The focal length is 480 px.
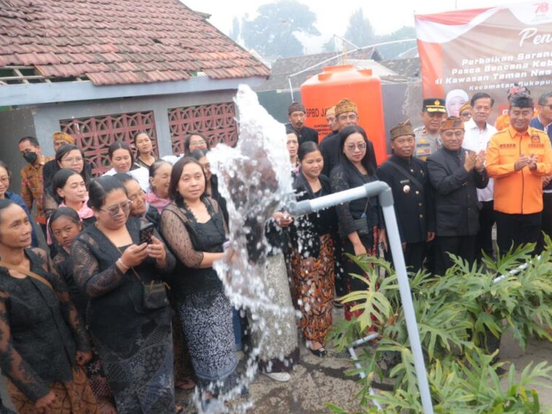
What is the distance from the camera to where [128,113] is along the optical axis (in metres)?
6.94

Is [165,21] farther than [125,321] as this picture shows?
Yes

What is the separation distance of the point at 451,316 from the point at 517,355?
1.16 meters

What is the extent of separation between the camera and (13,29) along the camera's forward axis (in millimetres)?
6607

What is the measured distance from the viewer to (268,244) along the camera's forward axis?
3516 mm

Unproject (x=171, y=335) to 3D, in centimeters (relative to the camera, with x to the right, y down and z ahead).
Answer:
(-64, 79, 297)

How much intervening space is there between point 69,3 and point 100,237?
692 cm

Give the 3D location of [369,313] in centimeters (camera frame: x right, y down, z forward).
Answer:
(56, 64, 284)

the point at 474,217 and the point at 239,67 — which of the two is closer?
the point at 474,217

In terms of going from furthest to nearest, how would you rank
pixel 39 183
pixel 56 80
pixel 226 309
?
pixel 56 80 → pixel 39 183 → pixel 226 309

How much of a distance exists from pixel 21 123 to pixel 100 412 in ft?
15.6

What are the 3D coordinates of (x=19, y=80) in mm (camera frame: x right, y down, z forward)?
(-3087, -1520, 5962)

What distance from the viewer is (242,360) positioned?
3889 mm

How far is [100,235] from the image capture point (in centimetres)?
271

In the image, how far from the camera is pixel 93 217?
3.46 m

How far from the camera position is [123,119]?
6862mm

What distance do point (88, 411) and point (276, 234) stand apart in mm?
1623

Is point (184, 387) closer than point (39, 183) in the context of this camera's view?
Yes

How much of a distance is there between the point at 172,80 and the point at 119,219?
189 inches

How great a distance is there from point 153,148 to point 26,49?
1995mm

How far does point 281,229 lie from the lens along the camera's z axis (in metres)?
3.56

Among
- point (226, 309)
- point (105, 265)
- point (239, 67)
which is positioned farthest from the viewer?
point (239, 67)

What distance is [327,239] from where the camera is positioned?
3.91m
